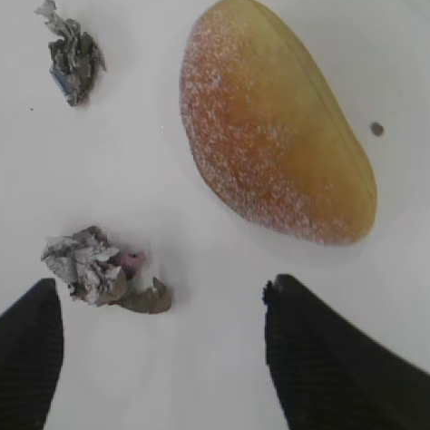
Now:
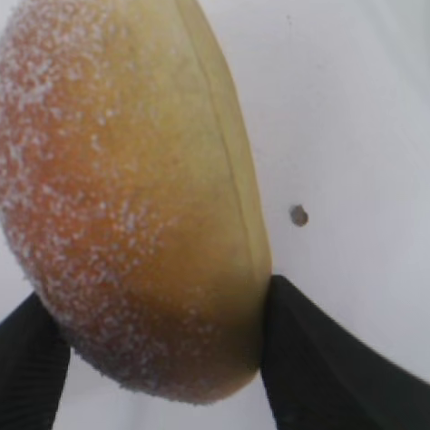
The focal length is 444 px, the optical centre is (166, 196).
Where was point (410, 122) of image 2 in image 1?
out of view
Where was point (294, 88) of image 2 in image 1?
[351, 49]
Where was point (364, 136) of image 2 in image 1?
[408, 65]
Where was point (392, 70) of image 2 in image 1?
[415, 17]
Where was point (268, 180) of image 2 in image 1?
[349, 112]
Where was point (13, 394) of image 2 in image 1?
on the gripper
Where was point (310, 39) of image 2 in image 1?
[353, 15]
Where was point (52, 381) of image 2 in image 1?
on the gripper
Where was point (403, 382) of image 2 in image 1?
on the gripper
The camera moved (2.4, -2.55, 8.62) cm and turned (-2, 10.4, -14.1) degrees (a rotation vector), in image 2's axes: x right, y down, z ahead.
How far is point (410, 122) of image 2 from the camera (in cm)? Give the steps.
In image 1: out of view, so can't triangulate
Depth by eye ≈ 14.4 cm
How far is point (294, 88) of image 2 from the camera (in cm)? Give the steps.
In image 1: (351, 49)
Lens distortion: small
With the camera's turn undone = (351, 49) rotated by (2, -10.4, 14.1) degrees = (294, 79)
Disparity in y = 79 - 88 = -9 px, too small to triangulate
Depth by eye ≈ 14.5 cm
